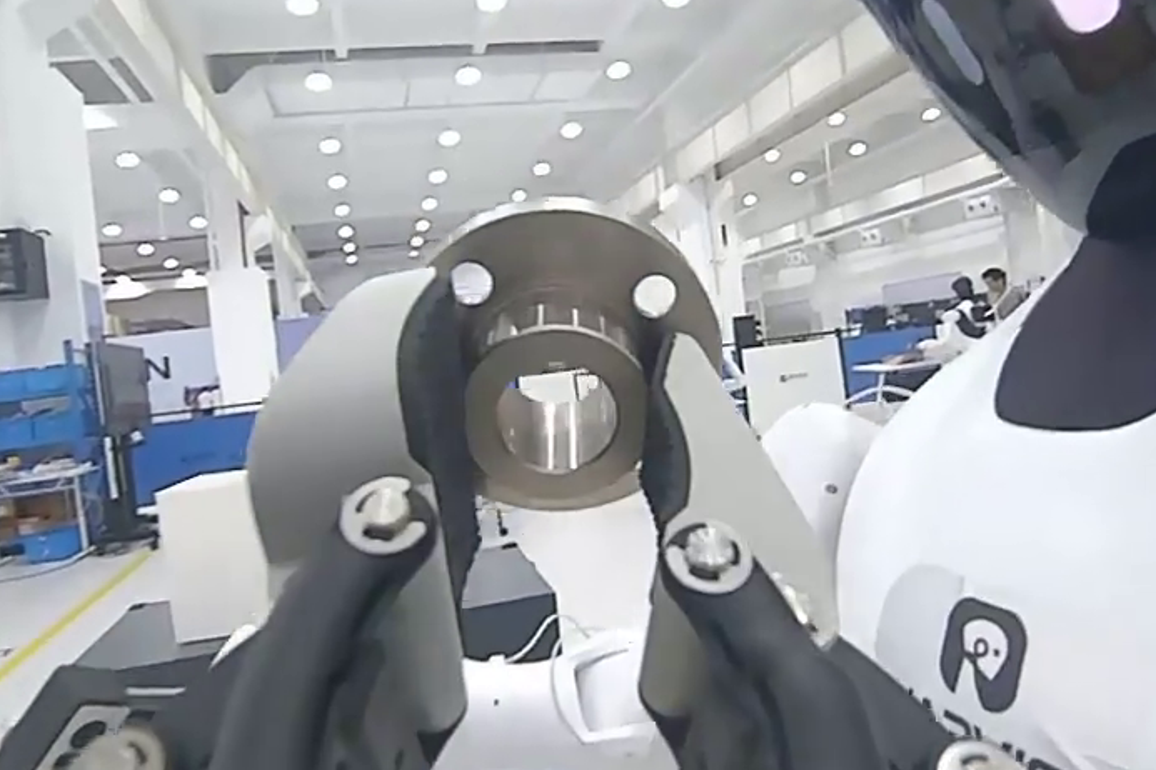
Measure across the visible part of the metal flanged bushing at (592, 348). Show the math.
True size ≈ 4.1 cm
Endpoints: (468, 370), (716, 327)
Size in pixels = √((716 - 468)² + (370 - 327)²) = 252 px
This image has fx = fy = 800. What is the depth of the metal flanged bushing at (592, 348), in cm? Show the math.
Distance from the camera = focal length · true size / size in pixels = 800 · 4.1 / 252 = 13.0 cm
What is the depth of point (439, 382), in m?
0.118
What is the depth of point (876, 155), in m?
8.232
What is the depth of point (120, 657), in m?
1.183
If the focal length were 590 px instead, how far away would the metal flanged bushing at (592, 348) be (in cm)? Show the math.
Distance from the camera = focal length · true size / size in pixels = 590 · 4.1 / 252 = 9.6 cm
